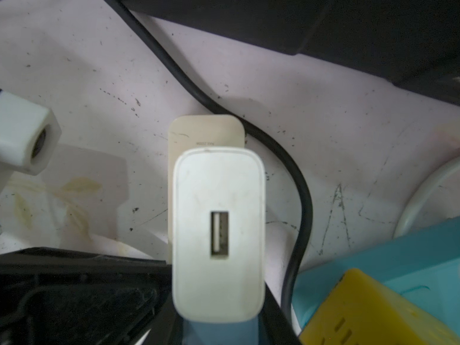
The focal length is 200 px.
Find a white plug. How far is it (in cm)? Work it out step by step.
Pixel: (219, 181)
Endpoints: (173, 234), (264, 234)
Size in pixels = 264 - 173 = 91 px
Actual size: about 2.6 cm
Depth = focal length * actual size / size in pixels = 200 * 2.6 / 91 = 5.7 cm
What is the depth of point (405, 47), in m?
0.108
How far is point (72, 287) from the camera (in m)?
0.079
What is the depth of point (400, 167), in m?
0.144
